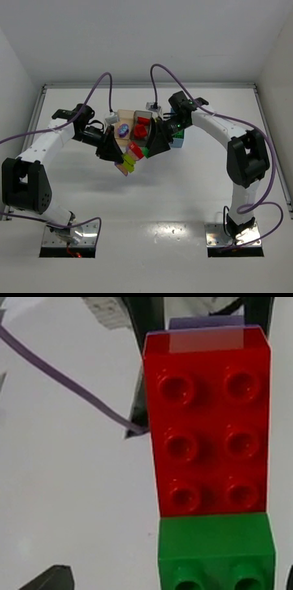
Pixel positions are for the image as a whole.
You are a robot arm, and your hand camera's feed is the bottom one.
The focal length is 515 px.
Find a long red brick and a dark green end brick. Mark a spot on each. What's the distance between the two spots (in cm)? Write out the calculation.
Long red brick: at (207, 421), depth: about 13.4 cm
Dark green end brick: at (214, 576), depth: about 13.6 cm
Offset across the image: about 4.1 cm
Depth offset = 13.6 - 13.4 = 0.2 cm
Distance = sqrt(offset across the image^2 + depth offset^2) = sqrt(4.1^2 + 0.2^2) = 4.1 cm
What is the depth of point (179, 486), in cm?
14.1
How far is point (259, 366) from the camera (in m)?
0.127
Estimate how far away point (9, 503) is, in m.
0.700
